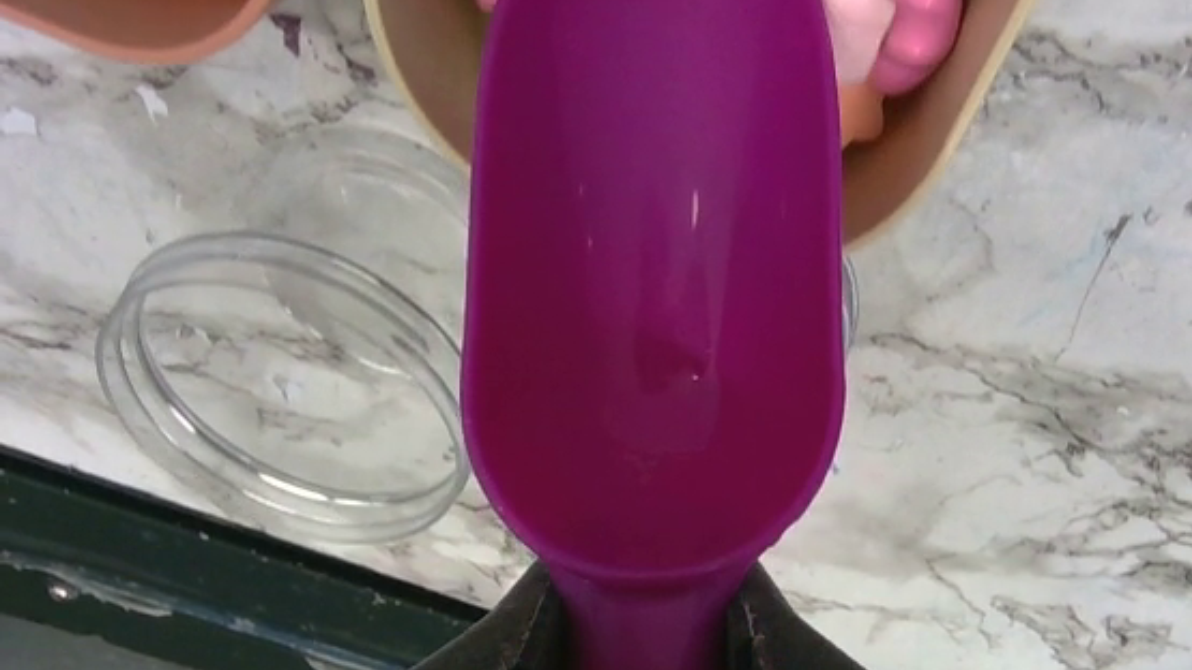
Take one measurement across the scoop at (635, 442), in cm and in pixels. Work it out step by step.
Physical size ~ 5.3 cm
Endpoints: (469, 442), (834, 442)
Size in pixels = 834 - 469 = 365 px
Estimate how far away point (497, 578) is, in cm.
33.4
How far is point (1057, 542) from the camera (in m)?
0.28
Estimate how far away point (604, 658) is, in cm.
11.7
